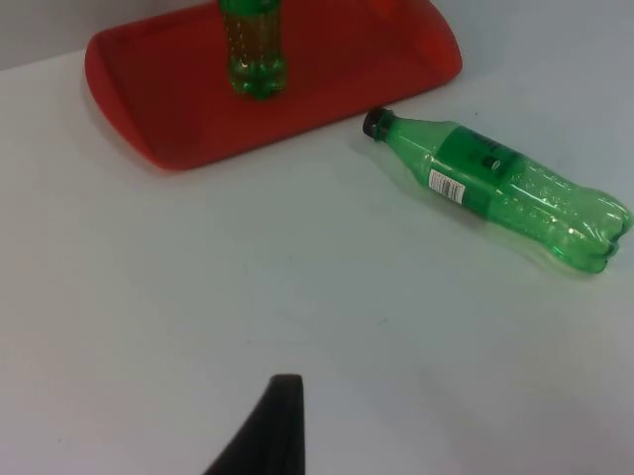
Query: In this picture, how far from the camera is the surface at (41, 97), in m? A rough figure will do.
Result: 0.64m
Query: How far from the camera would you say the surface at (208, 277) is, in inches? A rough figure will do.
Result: 19in
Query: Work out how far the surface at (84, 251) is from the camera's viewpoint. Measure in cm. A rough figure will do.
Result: 51cm
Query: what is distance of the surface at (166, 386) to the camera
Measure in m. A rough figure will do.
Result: 0.43m
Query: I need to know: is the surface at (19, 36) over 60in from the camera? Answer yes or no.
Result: no
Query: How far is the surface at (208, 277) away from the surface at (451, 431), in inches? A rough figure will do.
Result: 9in
